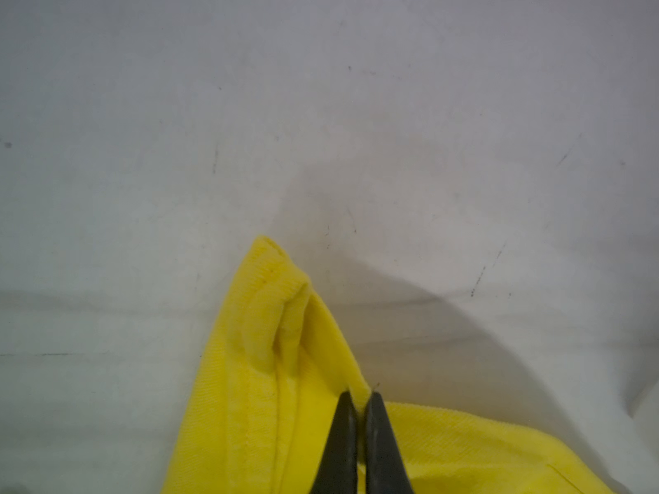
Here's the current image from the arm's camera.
The yellow hem at (255,385) has a depth from the camera of 12.8 cm.
In camera coordinates, the surface at (441,131) has a depth of 12.2 cm.
Taking depth into account, the surface at (441,131) and the yellow hem at (255,385) are 13.6 cm apart.
The estimated depth of the surface at (82,50) from the camera is 11.7 cm.
The surface at (170,349) lies at roughly 13.5 cm from the camera.
The distance between the camera and the surface at (67,222) comes out to 12.7 cm.
